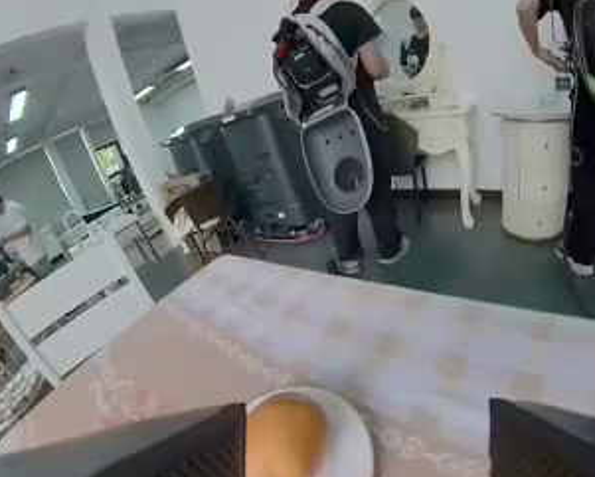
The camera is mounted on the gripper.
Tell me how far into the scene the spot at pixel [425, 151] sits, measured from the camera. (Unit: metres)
I'd estimate 1.742m.
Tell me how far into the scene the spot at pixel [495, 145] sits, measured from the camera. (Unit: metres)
I'd estimate 1.782m.
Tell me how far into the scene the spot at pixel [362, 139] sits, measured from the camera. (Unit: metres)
I'd estimate 1.251m.
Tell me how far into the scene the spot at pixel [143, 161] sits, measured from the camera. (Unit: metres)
I'd estimate 2.874m.
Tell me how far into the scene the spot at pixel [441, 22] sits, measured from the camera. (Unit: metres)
I'd estimate 1.622m.
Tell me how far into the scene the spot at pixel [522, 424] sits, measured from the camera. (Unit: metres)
I'd estimate 0.050m.
